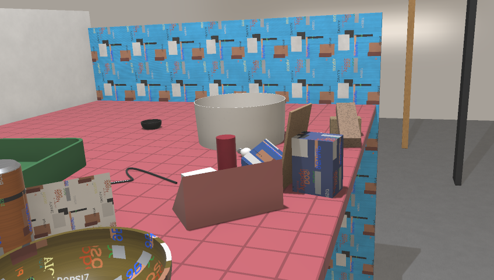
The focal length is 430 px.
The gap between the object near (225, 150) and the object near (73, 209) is 21.6 centimetres.
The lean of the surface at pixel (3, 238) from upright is 0°.
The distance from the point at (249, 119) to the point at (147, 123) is 39.0 centimetres.
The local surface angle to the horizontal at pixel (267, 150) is 38°.
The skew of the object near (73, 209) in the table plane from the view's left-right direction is 62°.
